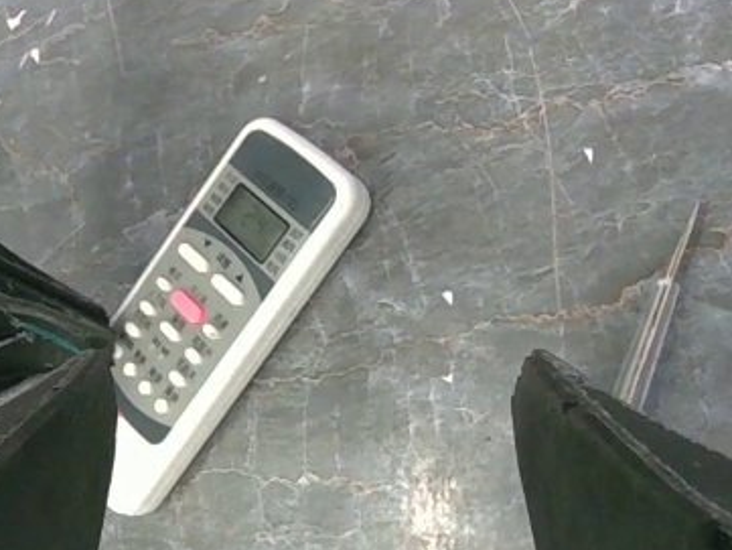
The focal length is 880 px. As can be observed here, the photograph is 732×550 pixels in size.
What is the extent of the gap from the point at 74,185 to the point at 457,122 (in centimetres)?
15.9

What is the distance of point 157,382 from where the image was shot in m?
0.283

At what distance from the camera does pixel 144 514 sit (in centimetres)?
29.2

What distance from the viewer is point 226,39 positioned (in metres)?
0.323

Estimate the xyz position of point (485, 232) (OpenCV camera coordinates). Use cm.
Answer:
(3.5, -1.3, 26.2)

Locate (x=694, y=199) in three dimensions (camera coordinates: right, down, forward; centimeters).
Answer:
(8.8, -2.0, 23.9)

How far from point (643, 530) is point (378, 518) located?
17.4 centimetres

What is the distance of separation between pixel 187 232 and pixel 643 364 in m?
0.148

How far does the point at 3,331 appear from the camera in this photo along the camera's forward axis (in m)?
0.253

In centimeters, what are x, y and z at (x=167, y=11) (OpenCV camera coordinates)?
(-7.8, -10.3, 34.0)

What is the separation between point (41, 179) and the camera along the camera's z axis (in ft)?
1.149

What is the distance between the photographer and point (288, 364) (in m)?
0.281

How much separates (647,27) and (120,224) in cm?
19.4

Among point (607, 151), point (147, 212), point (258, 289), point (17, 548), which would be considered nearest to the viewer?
point (17, 548)

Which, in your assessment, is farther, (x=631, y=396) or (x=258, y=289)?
(x=258, y=289)

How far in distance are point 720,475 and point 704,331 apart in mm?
145

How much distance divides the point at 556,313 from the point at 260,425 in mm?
100

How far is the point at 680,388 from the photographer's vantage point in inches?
9.04

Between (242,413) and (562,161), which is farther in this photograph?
(242,413)

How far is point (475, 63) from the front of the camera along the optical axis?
0.905 feet

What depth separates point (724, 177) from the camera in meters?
0.236

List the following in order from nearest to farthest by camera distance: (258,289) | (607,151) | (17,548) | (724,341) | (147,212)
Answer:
(17,548), (724,341), (607,151), (258,289), (147,212)

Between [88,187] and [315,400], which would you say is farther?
[88,187]
